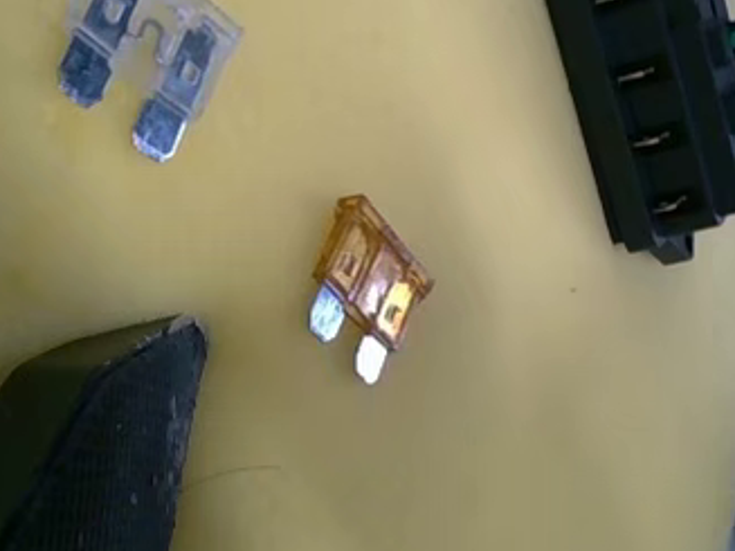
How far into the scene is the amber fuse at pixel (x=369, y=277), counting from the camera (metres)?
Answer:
approximately 0.121m
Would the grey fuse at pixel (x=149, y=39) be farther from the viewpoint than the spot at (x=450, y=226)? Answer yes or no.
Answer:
no
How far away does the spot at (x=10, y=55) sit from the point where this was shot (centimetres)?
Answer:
approximately 8.6cm
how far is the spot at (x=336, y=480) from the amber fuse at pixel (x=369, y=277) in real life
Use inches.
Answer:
approximately 1.1in
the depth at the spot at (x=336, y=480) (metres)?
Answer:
approximately 0.109m
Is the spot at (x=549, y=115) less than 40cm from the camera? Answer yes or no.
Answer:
yes
